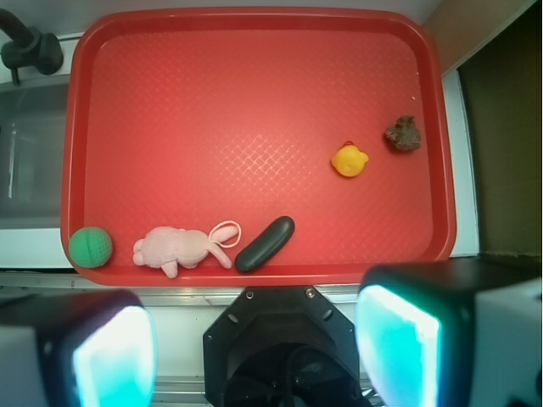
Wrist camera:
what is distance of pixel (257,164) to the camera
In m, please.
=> 0.300 meters
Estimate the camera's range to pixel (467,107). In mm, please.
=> 307 millimeters
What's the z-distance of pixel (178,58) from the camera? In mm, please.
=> 310 millimeters
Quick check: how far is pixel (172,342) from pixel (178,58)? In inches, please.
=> 12.2 inches
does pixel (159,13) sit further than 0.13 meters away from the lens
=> yes
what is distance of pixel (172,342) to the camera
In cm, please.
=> 28.6 centimeters
